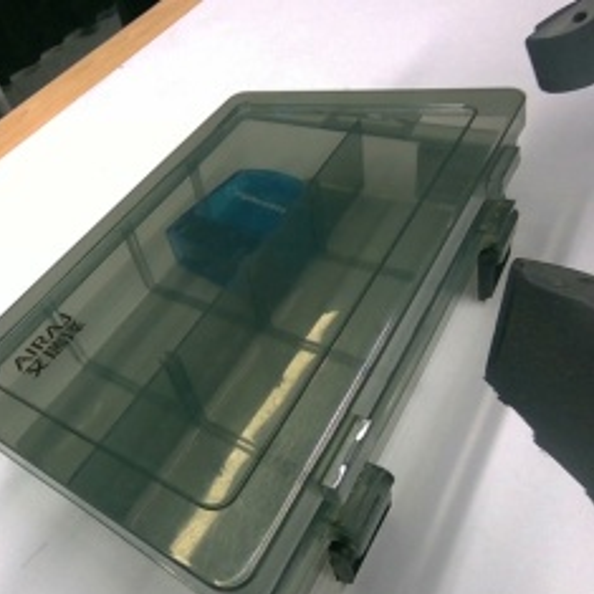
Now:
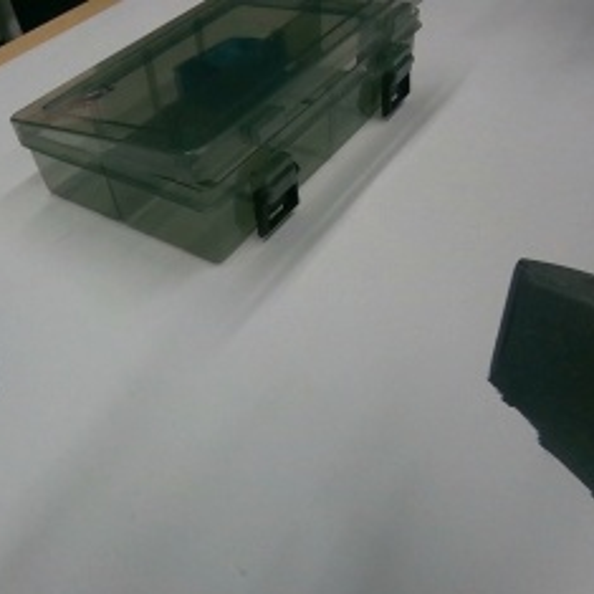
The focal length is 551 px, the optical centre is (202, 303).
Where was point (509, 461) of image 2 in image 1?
out of view
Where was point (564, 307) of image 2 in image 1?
on the gripper
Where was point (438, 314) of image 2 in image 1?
out of view
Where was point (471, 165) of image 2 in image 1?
out of view
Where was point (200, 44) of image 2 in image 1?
[199, 187]
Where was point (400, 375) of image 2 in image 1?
out of view
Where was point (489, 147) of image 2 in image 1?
out of view
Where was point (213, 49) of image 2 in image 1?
[218, 191]
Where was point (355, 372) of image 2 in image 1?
out of view
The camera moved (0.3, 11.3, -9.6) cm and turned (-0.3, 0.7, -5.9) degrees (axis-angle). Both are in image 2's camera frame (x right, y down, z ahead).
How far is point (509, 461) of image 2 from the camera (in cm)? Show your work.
Same point in image 1: out of view, so can't triangulate
Depth by eye ≈ 16.7 cm
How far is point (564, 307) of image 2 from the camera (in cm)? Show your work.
Same point in image 1: it moves with the camera, so can't triangulate
Depth by eye ≈ 7.8 cm
